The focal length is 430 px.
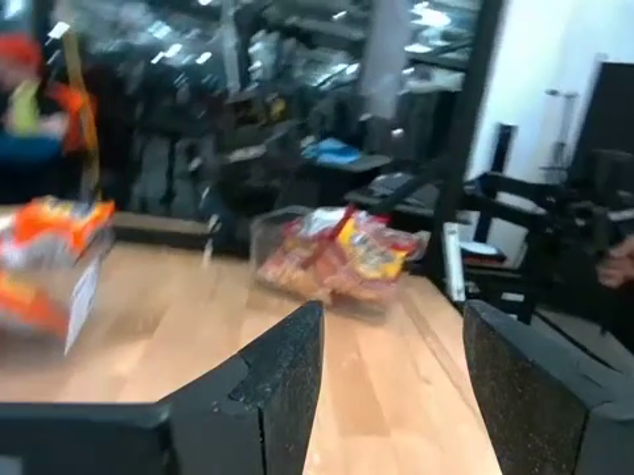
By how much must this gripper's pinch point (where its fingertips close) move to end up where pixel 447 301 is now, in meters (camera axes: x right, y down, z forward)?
(0.202, 0.089, 0.602)

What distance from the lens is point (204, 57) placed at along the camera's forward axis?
342.3 cm

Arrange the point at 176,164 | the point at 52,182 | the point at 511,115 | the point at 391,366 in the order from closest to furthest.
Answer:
1. the point at 391,366
2. the point at 52,182
3. the point at 511,115
4. the point at 176,164

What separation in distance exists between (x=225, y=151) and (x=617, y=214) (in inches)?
25.10

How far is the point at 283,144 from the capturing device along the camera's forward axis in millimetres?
564

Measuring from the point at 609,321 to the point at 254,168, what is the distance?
2.926 m

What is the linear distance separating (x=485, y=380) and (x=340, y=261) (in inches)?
19.56

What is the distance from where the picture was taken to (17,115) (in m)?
2.153

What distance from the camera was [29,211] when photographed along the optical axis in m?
0.401

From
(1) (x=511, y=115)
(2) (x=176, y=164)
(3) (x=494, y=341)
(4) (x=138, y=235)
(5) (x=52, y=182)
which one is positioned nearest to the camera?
(3) (x=494, y=341)

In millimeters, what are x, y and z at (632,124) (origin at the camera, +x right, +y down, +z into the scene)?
(2017, -725, 2565)

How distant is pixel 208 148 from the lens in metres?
0.594

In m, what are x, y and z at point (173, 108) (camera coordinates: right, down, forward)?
(-1.120, -1.013, 3.470)

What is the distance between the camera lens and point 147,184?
3.576 metres

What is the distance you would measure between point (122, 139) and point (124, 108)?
230 mm

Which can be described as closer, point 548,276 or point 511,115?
point 548,276

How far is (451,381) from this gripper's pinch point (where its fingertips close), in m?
0.409

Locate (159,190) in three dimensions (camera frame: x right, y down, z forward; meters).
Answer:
(-1.282, -0.383, 3.613)

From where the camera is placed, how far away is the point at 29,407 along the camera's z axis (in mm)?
38

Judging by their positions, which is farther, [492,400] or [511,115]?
[511,115]

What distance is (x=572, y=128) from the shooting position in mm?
3095

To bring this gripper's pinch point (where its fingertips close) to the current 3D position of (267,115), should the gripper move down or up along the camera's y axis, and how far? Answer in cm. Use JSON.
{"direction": "up", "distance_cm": 19.2}

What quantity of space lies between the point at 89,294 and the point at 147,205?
3370mm

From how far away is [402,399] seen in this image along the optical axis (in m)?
0.426

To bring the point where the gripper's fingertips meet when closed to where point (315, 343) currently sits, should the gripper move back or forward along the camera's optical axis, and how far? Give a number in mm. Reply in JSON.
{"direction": "back", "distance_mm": 19}

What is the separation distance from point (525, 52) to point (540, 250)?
9.123ft

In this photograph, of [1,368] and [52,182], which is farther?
[52,182]
